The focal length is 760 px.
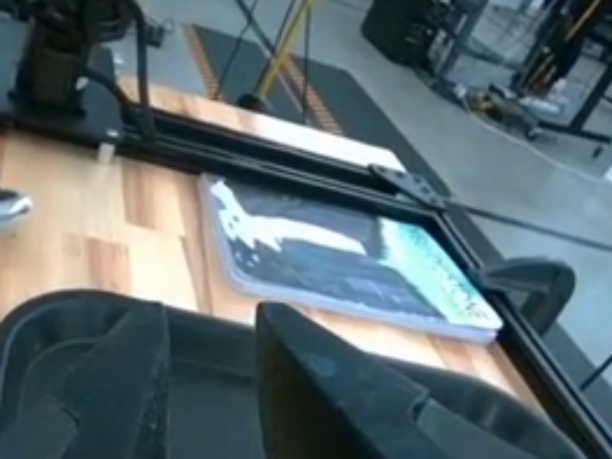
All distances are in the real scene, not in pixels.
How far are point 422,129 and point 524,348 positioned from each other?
3.41 metres

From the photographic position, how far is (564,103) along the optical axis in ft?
15.97

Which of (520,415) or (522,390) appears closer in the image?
(520,415)

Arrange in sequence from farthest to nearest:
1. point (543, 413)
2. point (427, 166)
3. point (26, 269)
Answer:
point (427, 166), point (543, 413), point (26, 269)

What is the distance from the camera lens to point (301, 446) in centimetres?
9.2

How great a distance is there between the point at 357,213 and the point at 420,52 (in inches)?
166.92

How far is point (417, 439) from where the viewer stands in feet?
0.23

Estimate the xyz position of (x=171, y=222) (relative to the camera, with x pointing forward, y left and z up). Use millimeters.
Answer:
(552, 101, 5)

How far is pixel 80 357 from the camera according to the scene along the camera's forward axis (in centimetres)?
39.2

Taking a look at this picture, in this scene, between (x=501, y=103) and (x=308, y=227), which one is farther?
(x=501, y=103)

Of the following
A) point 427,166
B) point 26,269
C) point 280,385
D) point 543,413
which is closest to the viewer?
point 280,385

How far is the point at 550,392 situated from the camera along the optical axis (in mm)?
565

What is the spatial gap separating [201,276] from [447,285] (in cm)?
22.1

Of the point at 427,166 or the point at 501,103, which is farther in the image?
the point at 501,103

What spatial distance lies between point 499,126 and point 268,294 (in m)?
4.18

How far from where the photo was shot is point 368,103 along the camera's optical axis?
12.990 ft

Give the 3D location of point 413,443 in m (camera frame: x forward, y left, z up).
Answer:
(0.069, -0.009, -0.019)

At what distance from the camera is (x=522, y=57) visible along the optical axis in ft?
16.17

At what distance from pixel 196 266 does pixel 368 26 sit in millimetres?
4665

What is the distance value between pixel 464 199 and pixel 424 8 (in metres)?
1.68

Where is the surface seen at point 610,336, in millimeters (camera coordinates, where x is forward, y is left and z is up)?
(2836, -1010, -360)

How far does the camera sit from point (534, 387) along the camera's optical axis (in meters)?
0.57

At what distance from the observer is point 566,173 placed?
4256 millimetres
